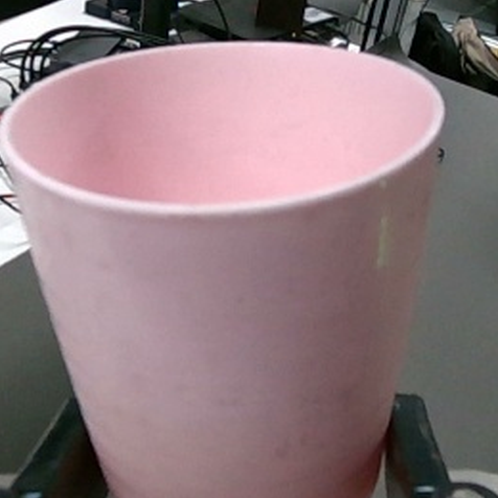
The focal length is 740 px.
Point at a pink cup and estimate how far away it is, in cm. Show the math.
Pixel: (230, 424)
Opposite edges: (39, 276), (407, 327)
Size in the image = sqrt((407 - 39)^2 + (327 - 276)^2) = 372 px
Real size ≈ 5.8 cm
Depth = focal length * real size / size in the image = 740 * 5.8 / 372 = 11.5 cm
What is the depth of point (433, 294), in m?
0.780
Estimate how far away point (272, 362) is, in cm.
10.5
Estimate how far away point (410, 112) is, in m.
0.134
